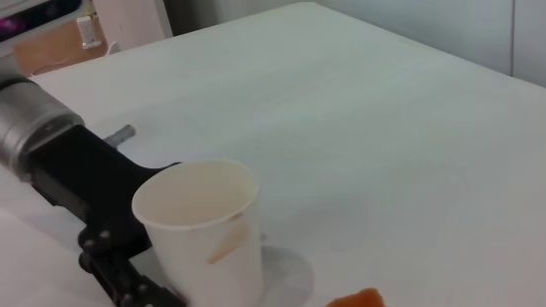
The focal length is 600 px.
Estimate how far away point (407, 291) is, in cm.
38.5
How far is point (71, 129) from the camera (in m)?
0.422
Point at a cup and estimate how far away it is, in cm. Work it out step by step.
Location: (201, 234)
Opposite edges: (162, 264), (258, 215)
Span in the image = √((258 - 162)² + (264 - 215)²) = 108 px
Actual span ≈ 6.2 cm
Distance from the camera = focal length × actual span / span in the image = 600 × 6.2 / 108 = 34.4 cm
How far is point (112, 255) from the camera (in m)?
0.370
